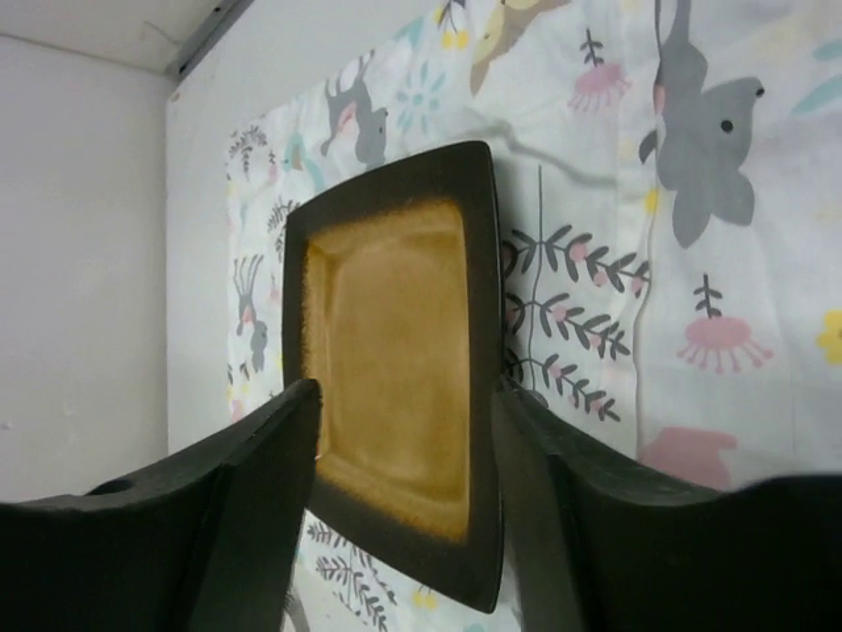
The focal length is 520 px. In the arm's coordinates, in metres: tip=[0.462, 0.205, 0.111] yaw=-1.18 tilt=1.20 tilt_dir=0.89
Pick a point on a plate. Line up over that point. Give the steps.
Plate: at (392, 286)
Going straight down, the gripper lands at: (568, 379)
Gap right in the picture ≈ -0.105 m
Gap up in the picture ≈ 0.049 m
Picture right, in the arm's axes = (cos(yaw), sin(yaw)) = (cos(-1.18), sin(-1.18)) = (0.381, -0.925)
Picture up, in the arm's axes = (-sin(yaw), cos(yaw)) = (0.925, 0.381)
Move = gap right · picture right + gap up · picture up = -0.105 · (0.381, -0.925) + 0.049 · (0.925, 0.381) = (0.005, 0.116) m
Target = tip + move = (0.462, 0.205) + (0.005, 0.116) = (0.467, 0.321) m
Length of the move = √(0.005² + 0.116²) = 0.116 m
Lined up before the move (within 0.02 m)? 0.116 ≥ 0.02, so no
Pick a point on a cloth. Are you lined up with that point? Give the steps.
Cloth: at (662, 138)
Going straight down, the gripper lands at: (568, 379)
Gap right in the picture ≈ 0.043 m
Gap up in the picture ≈ 0.078 m
Picture right, in the arm's axes = (cos(yaw), sin(yaw)) = (cos(-1.18), sin(-1.18)) = (0.381, -0.925)
Picture up, in the arm's axes = (-sin(yaw), cos(yaw)) = (0.925, 0.381)
Move = gap right · picture right + gap up · picture up = 0.043 · (0.381, -0.925) + 0.078 · (0.925, 0.381) = (0.089, -0.010) m
Target = tip + move = (0.462, 0.205) + (0.089, -0.010) = (0.551, 0.195) m
Length of the move = √(0.089² + (-0.010)²) = 0.090 m
Lined up (within 0.02 m)? 0.090 ≥ 0.02, so no
